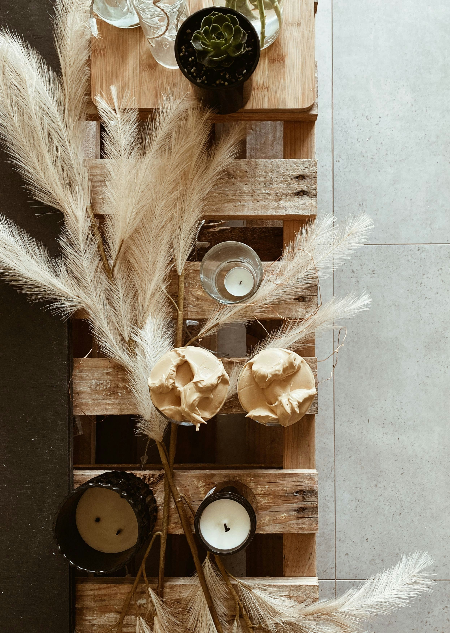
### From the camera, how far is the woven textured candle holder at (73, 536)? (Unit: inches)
about 31.5 inches

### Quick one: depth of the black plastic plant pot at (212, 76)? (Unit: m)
about 0.746 meters

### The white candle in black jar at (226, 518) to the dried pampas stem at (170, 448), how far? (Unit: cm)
about 12.4 centimeters

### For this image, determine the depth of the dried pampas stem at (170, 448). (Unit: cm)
about 85.8 centimeters

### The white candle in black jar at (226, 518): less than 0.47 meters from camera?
no

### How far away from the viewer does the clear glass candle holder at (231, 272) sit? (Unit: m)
about 0.818 meters

